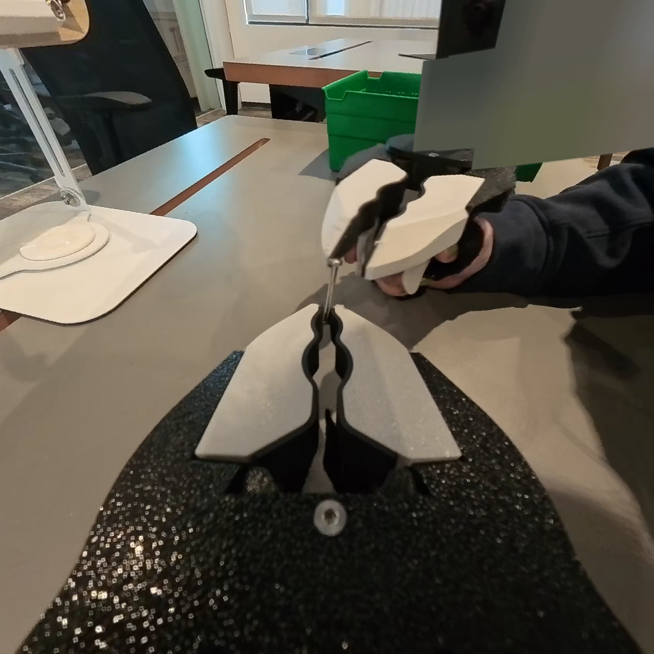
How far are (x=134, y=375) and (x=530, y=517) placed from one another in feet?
0.724

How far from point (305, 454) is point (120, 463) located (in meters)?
0.140

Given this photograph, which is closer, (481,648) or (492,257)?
(481,648)

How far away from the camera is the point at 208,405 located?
0.249ft

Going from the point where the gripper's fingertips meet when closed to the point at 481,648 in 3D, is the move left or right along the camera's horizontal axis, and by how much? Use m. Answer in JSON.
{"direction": "right", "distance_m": 0.020}

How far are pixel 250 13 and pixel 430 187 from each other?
182.08 inches

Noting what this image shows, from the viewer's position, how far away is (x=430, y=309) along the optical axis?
24.1 centimetres

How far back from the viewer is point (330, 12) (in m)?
2.917

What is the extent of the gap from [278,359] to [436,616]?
6.9cm

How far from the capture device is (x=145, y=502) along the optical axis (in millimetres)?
55

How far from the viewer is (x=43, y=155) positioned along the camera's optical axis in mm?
2164

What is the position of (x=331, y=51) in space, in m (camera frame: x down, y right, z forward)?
(-0.850, 0.013, 0.846)

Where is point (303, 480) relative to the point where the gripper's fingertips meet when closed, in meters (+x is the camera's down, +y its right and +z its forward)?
(0.092, -0.013, 0.005)

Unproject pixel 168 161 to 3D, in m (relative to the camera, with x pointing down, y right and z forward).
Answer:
(-0.278, -0.267, 0.462)

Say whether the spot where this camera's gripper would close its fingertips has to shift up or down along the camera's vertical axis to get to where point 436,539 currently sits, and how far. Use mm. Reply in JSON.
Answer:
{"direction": "down", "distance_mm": 45}

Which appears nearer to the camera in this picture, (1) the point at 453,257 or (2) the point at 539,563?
(2) the point at 539,563

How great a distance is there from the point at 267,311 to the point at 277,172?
315mm

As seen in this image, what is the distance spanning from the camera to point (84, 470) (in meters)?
0.150

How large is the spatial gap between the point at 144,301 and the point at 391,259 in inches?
8.79

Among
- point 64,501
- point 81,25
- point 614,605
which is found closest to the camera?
point 614,605

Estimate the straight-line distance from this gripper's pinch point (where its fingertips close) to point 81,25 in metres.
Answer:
0.377

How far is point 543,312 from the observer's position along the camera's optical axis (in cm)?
24.0

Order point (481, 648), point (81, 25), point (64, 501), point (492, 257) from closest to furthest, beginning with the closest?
point (481, 648) < point (64, 501) < point (492, 257) < point (81, 25)

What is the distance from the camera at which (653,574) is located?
12.6 cm

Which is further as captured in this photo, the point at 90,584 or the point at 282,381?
the point at 282,381

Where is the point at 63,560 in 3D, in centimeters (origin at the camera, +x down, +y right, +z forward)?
(10.7, -12.1, 12.5)

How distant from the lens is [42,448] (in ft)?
0.515
